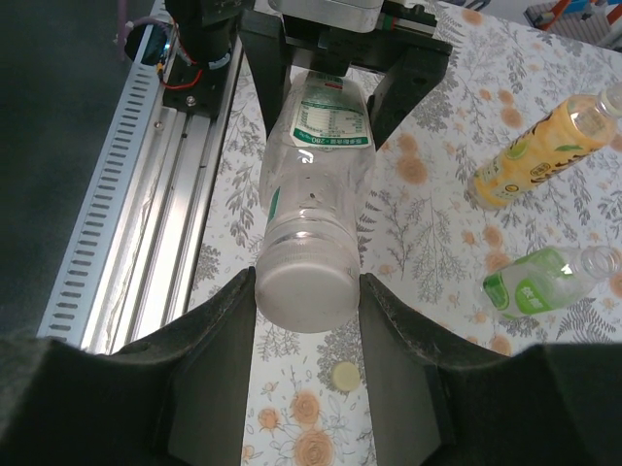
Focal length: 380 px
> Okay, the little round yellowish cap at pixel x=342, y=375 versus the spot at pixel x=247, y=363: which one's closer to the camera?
spot at pixel x=247, y=363
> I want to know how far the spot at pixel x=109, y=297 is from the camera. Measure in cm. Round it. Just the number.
39
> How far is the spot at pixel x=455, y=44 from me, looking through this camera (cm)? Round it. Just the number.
64
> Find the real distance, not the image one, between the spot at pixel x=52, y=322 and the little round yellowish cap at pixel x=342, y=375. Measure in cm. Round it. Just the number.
30
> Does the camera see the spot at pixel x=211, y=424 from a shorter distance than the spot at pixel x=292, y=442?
yes
